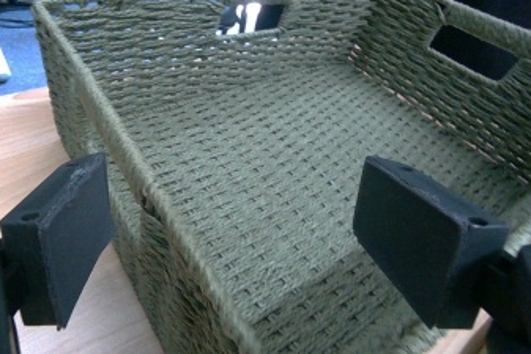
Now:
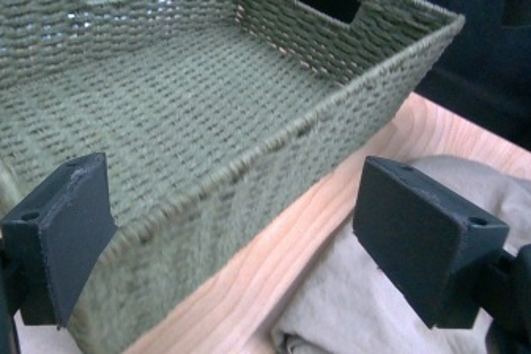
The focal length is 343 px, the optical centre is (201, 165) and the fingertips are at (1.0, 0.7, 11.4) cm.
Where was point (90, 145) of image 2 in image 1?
[206, 188]
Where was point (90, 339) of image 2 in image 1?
out of view
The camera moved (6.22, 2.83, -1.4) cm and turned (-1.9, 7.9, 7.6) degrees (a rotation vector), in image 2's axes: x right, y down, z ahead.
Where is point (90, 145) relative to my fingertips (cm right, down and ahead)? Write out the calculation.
Same point in image 1: (206, 188)
Lens distortion: small
Without the rotation = (206, 188) rotated by (1.9, -7.9, -7.6) degrees = (161, 179)
Shift in x = 161 - 90 = 71 px
Pixels from centre = 161 - 201 = -40 px
Depth = (focal length * move right - pixels from centre * move ahead) / shift = (343 * 6.22 - (-40) * (-1.4)) / 71 = (2133.46 - 56) / 71 = 2077.46 / 71 = 29.3 cm
Right of the camera = (x - centre x) * depth / focal length = (90 - 201) * 29.3 / 343 = -9.5 cm
Down from the camera = (y - centre y) * depth / focal length = (145 - 165) * 29.3 / 343 = -1.7 cm
From the fingertips = (right, down, depth) - fingertips = (-9.5, -1.7, 29.3) - (1.0, 0.7, 11.4) = (-10.5, -2.4, 17.9) cm
Would the fingertips close on that exact spot? no
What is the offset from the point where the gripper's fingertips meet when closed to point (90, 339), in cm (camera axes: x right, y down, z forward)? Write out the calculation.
Same point in image 1: out of view, so can't triangulate
Estimated depth ~ 14.4 cm
Right of the camera = (x - centre x) * depth / focal length = (90 - 201) * 14.4 / 343 = -4.7 cm
Down from the camera = (y - centre y) * depth / focal length = (339 - 165) * 14.4 / 343 = 7.3 cm
From the fingertips = (right, down, depth) - fingertips = (-4.7, 7.3, 14.4) - (1.0, 0.7, 11.4) = (-5.7, 6.6, 3.0) cm
Would the fingertips close on that exact spot? no
